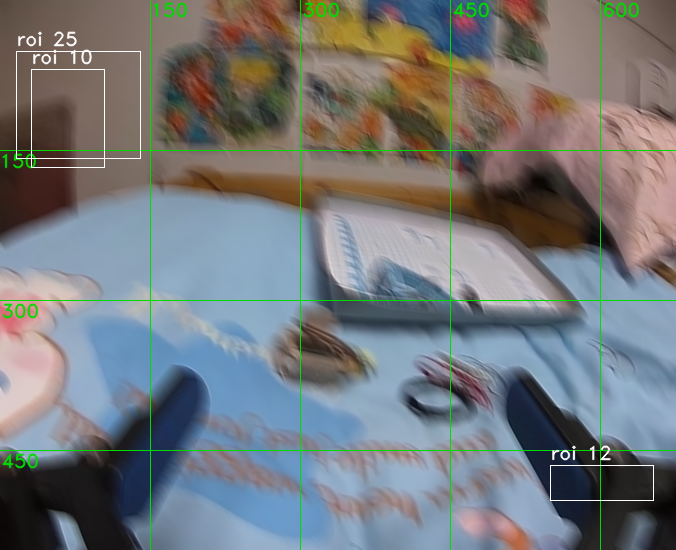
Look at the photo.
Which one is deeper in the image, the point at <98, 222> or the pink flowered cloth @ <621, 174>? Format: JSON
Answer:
{"result": "pink flowered cloth @ <621, 174>"}
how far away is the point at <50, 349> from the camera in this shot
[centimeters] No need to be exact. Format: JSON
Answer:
{"result_cm": 18}
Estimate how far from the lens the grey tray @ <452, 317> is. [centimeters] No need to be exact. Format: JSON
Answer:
{"result_cm": 36}
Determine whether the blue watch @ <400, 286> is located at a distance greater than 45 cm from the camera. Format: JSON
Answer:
{"result": false}
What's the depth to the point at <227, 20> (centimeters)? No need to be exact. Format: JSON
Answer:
{"result_cm": 102}
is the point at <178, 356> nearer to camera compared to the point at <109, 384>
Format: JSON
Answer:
{"result": false}
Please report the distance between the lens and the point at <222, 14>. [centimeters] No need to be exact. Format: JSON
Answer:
{"result_cm": 101}
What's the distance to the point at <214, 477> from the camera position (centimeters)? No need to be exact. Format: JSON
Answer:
{"result_cm": 17}
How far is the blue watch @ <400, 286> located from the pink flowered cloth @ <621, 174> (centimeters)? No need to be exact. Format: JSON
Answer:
{"result_cm": 59}
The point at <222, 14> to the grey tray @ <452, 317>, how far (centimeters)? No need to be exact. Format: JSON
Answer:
{"result_cm": 131}
